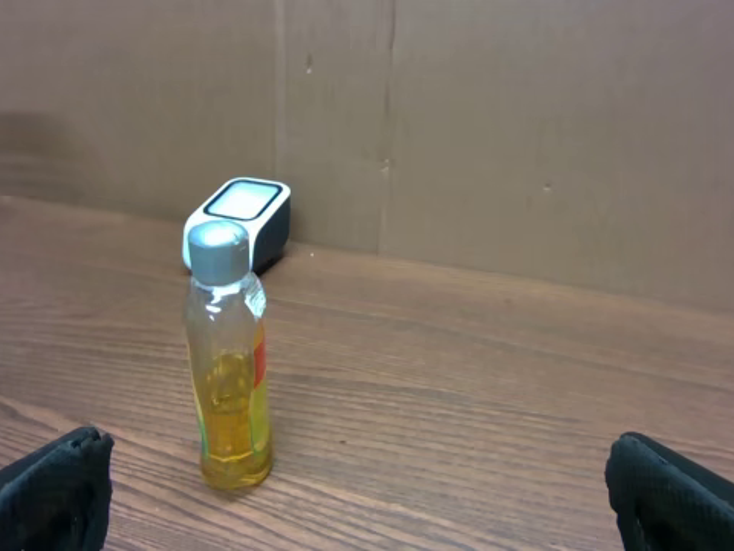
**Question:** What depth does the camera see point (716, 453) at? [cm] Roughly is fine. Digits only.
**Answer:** 36

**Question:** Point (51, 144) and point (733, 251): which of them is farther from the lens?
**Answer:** point (51, 144)

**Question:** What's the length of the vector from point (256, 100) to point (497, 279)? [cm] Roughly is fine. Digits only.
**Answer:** 38

